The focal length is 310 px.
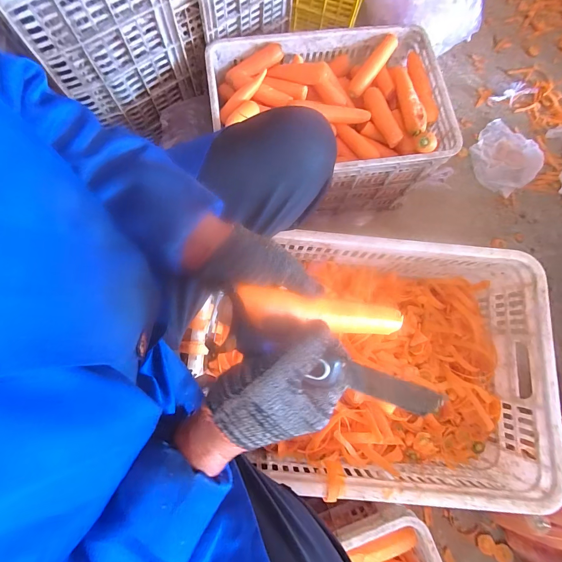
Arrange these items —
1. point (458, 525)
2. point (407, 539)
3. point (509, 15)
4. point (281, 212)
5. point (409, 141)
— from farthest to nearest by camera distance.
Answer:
point (509, 15) > point (458, 525) > point (409, 141) > point (407, 539) > point (281, 212)

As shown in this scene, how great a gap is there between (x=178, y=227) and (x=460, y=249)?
510 millimetres

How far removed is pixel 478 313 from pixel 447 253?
0.220 meters

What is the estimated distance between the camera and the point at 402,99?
712 millimetres

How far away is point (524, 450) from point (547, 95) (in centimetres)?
111.9

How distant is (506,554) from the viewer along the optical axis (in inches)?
30.85

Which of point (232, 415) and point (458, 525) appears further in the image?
point (458, 525)

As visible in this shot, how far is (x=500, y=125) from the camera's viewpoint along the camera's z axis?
3.355 feet

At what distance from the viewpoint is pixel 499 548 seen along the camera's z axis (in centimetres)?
78.8

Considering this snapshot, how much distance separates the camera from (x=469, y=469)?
62.7 cm

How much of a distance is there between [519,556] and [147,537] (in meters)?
0.969

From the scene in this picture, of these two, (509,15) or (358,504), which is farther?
(509,15)

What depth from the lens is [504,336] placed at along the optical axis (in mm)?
648

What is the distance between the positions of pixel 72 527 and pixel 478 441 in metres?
0.723

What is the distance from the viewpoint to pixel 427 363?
0.672 meters

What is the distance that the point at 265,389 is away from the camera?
231 mm

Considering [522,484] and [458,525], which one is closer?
[522,484]

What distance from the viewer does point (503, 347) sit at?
2.131ft

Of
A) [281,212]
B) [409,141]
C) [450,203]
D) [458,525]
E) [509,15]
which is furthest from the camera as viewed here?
[509,15]

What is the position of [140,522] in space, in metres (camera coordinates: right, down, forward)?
(-0.102, 0.174, 0.229)

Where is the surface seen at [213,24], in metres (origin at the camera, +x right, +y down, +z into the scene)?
(-0.149, -0.566, 0.672)

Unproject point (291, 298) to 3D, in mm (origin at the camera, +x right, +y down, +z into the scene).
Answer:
(10, 17, 321)

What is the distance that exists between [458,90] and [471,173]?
0.306 meters
